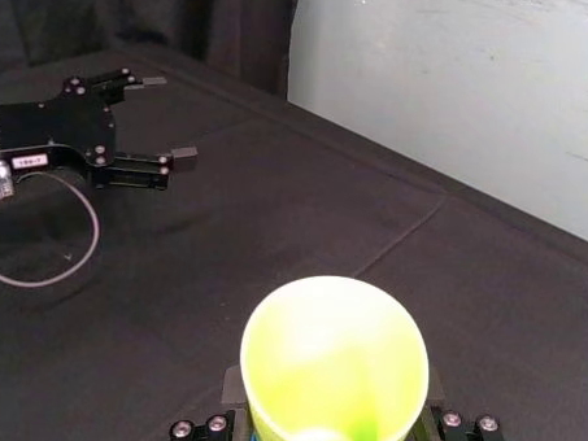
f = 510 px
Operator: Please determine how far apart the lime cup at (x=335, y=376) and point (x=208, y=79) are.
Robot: 62.0 centimetres
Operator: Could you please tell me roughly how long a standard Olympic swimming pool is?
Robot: A standard Olympic swimming pool is 50 metres long.
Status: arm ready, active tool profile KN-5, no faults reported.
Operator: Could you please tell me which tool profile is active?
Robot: The active tool profile is KN-5.
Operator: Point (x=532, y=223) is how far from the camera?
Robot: 49.4 centimetres
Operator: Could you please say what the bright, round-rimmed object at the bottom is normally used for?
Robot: Holding drinks
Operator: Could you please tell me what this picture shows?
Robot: A bright yellow-green cup is at the bottom in front of the camera, with a black robot gripper at the left, dark cloth underneath and a pale grey panel at the upper right.
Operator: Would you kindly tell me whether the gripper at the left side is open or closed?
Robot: It is open.
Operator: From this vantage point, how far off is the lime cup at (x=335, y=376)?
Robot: 19.0 centimetres
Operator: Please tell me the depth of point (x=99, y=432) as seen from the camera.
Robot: 30.7 centimetres
